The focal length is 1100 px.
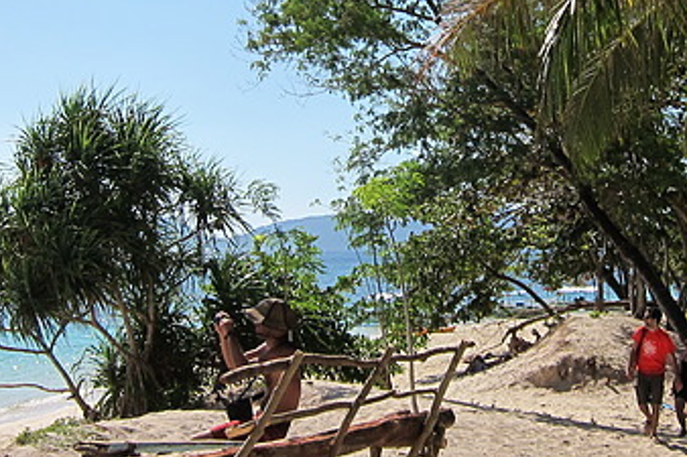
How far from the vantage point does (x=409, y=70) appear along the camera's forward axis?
52.0 feet

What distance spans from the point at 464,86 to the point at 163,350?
18.3ft

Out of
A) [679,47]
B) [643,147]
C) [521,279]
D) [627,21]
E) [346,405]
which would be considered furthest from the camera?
[521,279]

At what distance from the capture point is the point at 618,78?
32.9 feet

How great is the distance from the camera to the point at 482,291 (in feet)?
54.8

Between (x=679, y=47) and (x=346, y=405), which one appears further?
(x=679, y=47)

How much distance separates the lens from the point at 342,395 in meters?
14.4

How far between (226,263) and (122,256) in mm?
1605

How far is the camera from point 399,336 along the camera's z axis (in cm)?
1512

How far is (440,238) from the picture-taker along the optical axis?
628 inches

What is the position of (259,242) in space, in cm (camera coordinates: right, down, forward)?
(-121, 19, 1623)

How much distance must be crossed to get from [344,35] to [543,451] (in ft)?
21.1

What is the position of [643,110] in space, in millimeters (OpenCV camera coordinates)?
(3497, -1370, 12538)

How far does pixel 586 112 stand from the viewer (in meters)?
10.1

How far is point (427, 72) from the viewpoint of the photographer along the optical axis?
9.49m

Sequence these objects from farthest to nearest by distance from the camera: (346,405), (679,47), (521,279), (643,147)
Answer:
(521,279) > (643,147) > (679,47) > (346,405)

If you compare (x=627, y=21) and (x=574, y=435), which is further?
(x=574, y=435)

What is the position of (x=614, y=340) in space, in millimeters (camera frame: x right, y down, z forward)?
(4660, 1915, 18752)

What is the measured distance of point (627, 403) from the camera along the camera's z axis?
16.8 m

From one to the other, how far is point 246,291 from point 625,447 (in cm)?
564

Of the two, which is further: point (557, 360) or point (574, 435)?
point (557, 360)

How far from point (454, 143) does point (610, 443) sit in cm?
593

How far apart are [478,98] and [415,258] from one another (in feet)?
8.33
